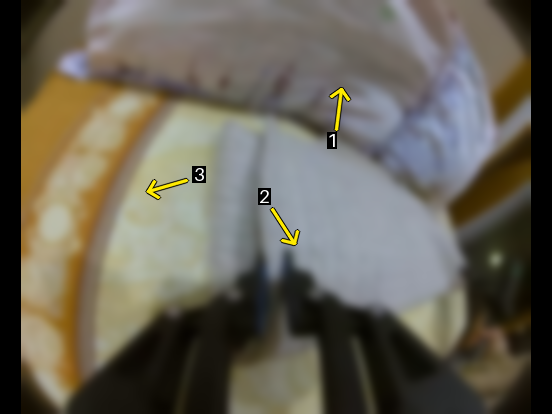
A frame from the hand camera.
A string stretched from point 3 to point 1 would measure 9.6 inches.
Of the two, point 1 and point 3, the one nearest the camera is point 3.
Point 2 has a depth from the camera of 5.5 inches.
